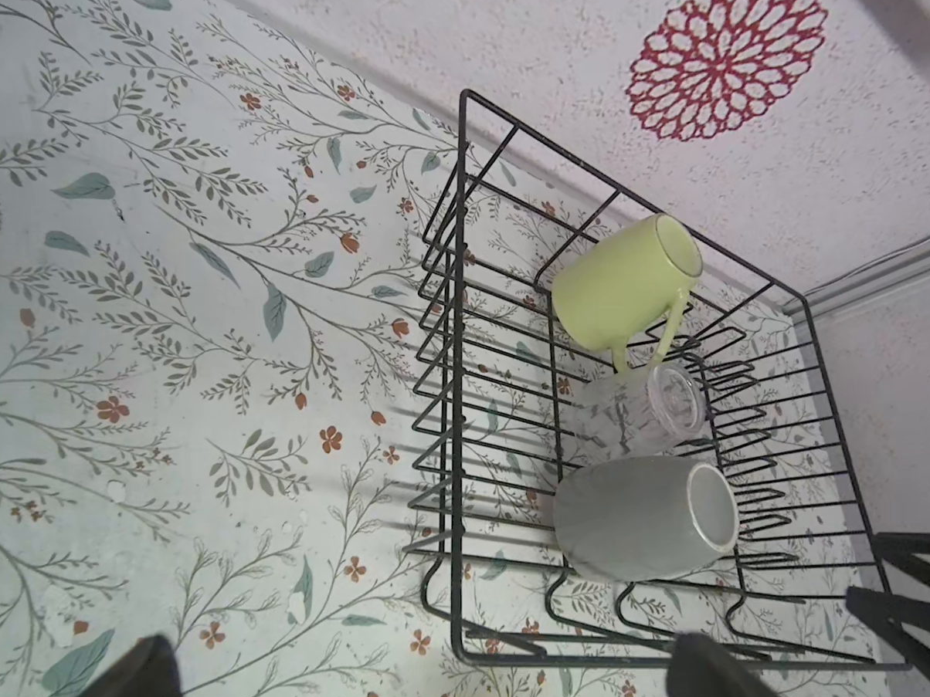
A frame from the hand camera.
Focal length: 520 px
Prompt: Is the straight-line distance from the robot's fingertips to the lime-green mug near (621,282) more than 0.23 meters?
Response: Yep.

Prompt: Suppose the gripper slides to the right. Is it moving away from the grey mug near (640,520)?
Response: Nope.

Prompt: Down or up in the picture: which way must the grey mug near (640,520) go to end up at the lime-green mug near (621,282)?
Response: Up.

